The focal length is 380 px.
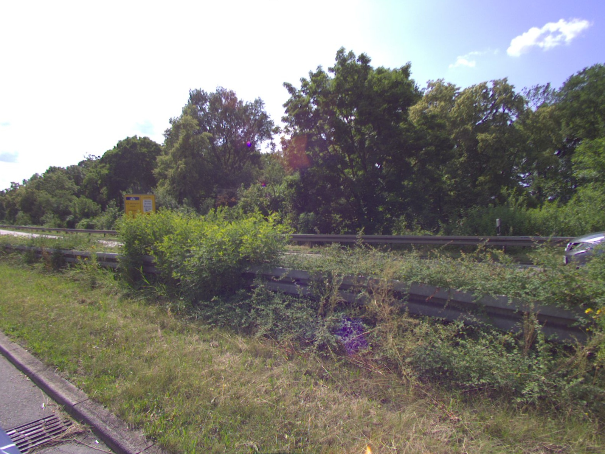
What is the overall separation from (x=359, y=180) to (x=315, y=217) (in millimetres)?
2878

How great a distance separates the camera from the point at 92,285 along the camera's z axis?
23.8 ft

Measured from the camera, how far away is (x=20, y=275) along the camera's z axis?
9.01 meters

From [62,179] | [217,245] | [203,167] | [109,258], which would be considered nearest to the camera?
[217,245]

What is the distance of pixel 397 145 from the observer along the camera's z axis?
16411 millimetres

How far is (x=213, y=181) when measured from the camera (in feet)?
140

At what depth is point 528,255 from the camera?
1327 centimetres

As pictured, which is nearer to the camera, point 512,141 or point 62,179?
point 512,141

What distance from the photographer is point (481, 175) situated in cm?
3274

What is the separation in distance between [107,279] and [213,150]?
39708 millimetres

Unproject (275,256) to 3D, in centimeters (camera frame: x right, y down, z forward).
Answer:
(-37, 38, 499)

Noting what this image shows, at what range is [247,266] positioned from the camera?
487 cm

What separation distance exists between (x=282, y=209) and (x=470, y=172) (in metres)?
18.8

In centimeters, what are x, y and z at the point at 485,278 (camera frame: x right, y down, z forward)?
(161, 44, 347)

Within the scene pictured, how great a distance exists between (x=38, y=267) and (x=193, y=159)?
31.0m

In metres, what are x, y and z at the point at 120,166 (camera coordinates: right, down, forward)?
(-33.41, -10.81, 66.91)

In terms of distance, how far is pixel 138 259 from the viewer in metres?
6.49

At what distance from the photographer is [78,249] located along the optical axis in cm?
881

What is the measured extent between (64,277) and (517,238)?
43.8ft

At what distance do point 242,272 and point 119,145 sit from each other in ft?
247

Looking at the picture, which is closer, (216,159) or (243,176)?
(243,176)

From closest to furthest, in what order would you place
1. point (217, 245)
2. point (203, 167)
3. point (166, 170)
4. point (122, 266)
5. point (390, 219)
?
point (217, 245) < point (122, 266) < point (390, 219) < point (203, 167) < point (166, 170)

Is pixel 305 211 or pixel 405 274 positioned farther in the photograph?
pixel 305 211
